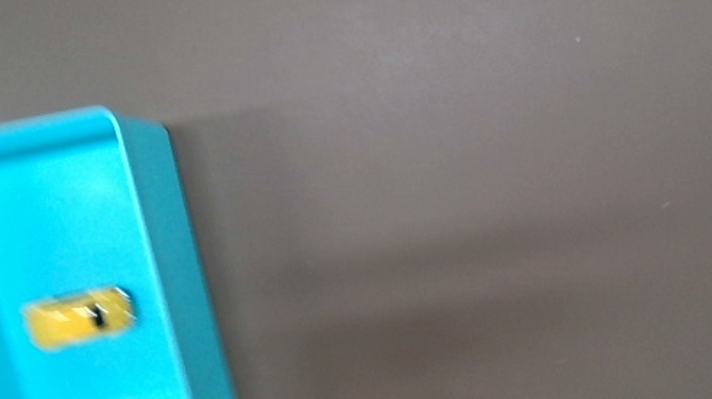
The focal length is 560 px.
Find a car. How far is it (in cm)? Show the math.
Pixel: (77, 321)
Edge pixels: (29, 329), (130, 304)
Size in the image = √((130 - 29)² + (329 - 304)²) = 104 px
Physical size ≈ 10.0 cm
Distance from the camera = focal length · physical size / size in the image = 560 · 10.0 / 104 = 53.8 cm
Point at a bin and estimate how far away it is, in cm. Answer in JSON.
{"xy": [175, 256], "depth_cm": 50.0}
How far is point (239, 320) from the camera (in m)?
0.566
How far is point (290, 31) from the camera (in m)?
0.514
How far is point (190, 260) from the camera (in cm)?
52.8
